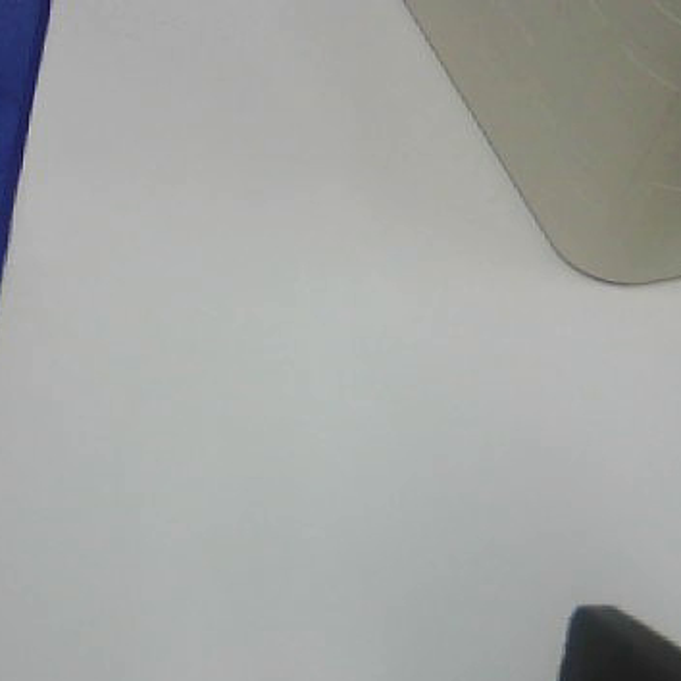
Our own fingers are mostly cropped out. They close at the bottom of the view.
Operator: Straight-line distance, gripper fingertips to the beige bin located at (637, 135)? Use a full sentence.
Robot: From the end effector fingertips to the beige bin located at (637, 135) it is 33.1 centimeters.
